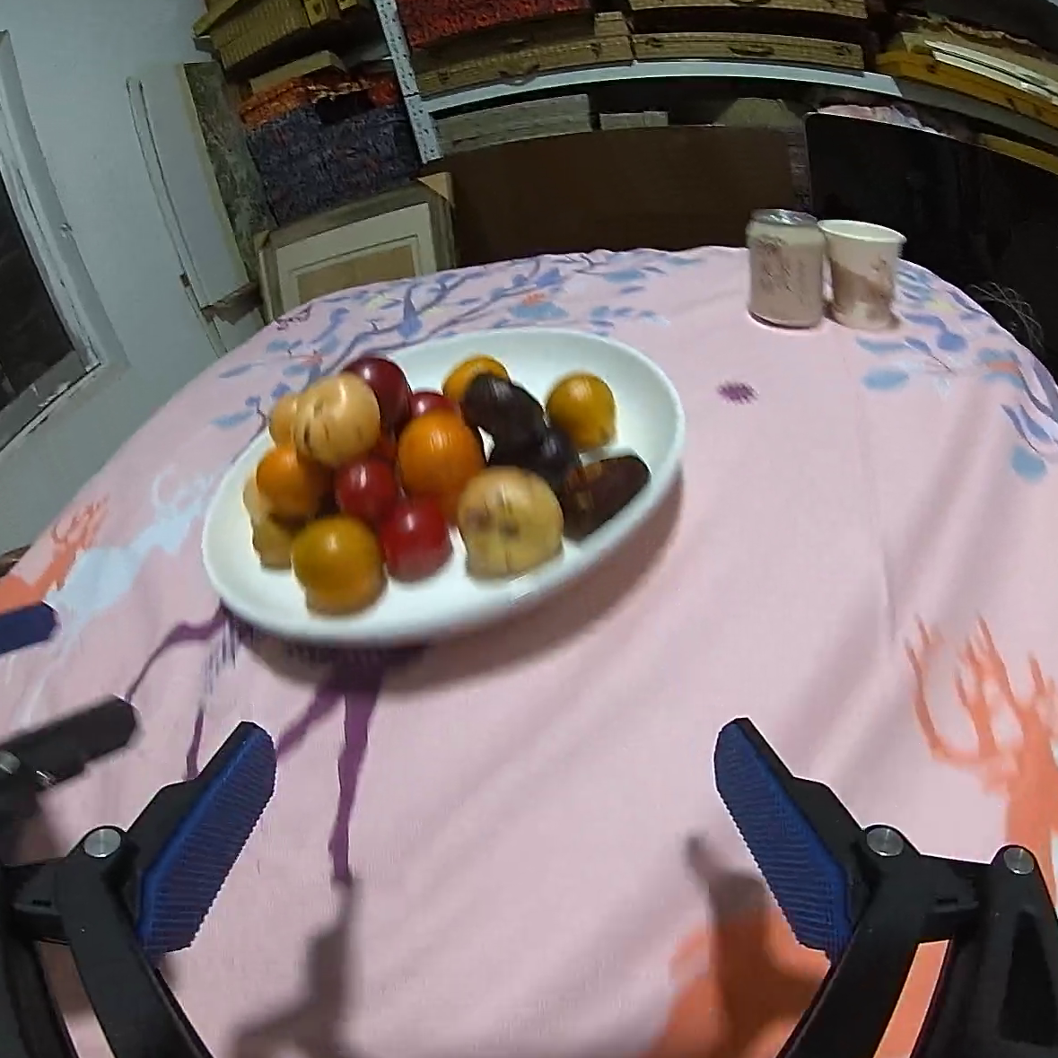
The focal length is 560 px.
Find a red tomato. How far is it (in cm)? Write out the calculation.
Location: (415, 545)
Edge pixels: (404, 500), (426, 576)
Size in the image = sqrt((426 - 404)**2 + (576 - 500)**2) = 79 px
Physical size ~ 3.4 cm
Depth = focal length * physical size / size in the image = 560 * 3.4 / 79 = 24.1 cm
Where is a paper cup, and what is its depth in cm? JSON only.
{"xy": [864, 253], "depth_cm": 29.8}
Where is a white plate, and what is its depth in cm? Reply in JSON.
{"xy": [450, 613], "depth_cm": 18.3}
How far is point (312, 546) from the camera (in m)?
0.218
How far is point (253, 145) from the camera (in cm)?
121.5
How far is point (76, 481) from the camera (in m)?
1.075
